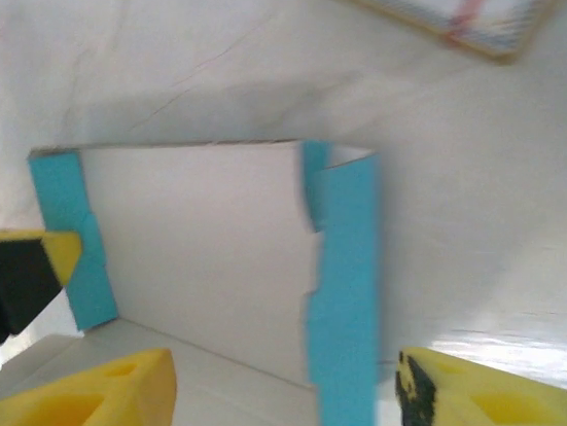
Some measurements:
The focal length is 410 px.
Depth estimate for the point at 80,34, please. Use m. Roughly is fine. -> 0.25 m.
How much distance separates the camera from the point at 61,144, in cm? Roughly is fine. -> The point at 61,144 sits about 29 cm away.
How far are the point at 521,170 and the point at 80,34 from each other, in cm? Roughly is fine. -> About 25 cm, straight-line.
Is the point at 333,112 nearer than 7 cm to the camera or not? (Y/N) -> N
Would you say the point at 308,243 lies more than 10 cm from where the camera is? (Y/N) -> Y
